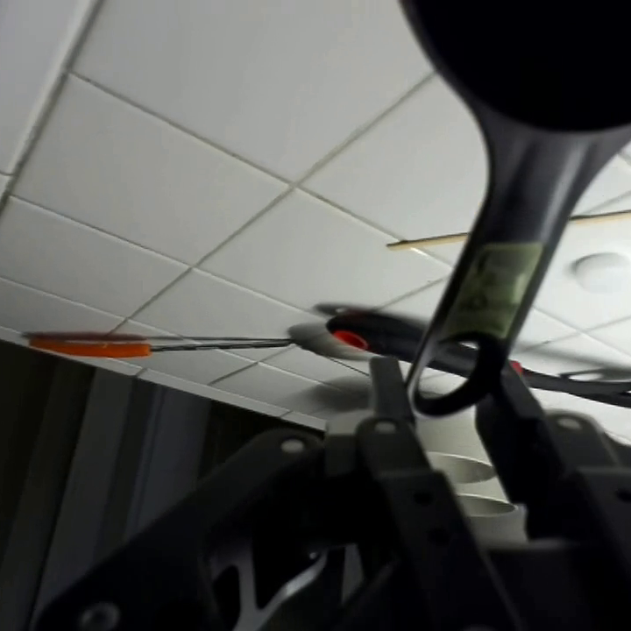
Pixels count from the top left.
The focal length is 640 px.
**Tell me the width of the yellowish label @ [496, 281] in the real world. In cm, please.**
1.3 centimeters

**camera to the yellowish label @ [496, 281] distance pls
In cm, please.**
12.6 centimeters

